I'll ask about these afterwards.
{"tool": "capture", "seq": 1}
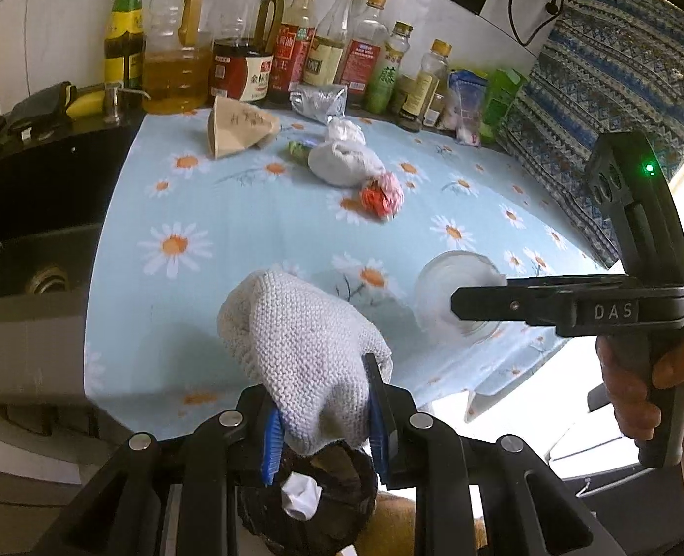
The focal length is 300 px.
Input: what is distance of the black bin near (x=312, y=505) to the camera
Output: 17.5 in
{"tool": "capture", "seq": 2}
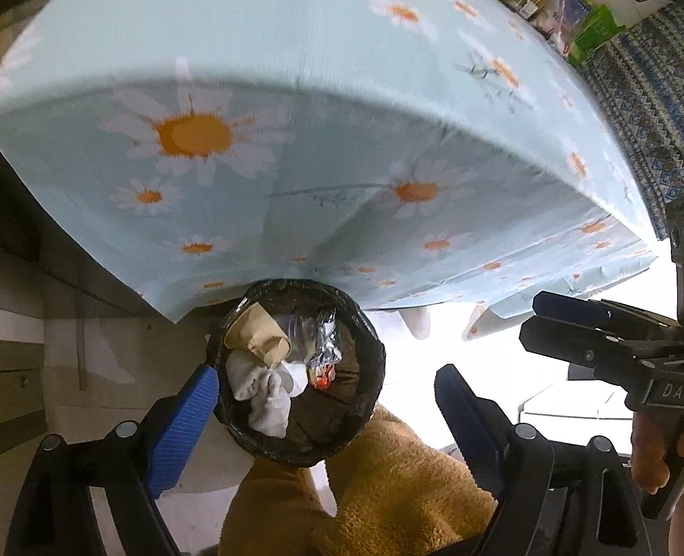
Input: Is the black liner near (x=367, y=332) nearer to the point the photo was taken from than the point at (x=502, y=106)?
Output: no
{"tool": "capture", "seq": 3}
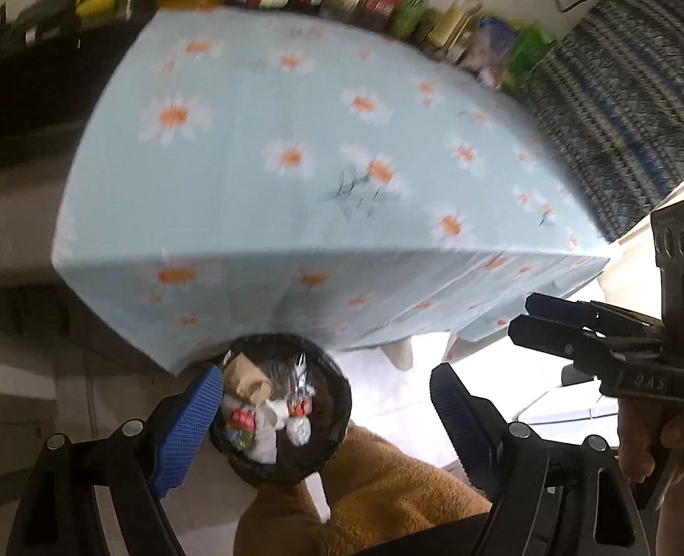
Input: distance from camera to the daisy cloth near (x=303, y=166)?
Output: 8.3 in
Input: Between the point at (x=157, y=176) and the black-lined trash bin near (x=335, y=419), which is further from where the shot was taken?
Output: the black-lined trash bin near (x=335, y=419)
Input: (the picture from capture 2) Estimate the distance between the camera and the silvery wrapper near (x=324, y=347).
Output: 17.0 in
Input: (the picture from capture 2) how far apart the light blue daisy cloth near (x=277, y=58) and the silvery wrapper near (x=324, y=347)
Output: 15.7 in
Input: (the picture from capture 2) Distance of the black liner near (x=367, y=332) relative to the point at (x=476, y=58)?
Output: 14.6 in
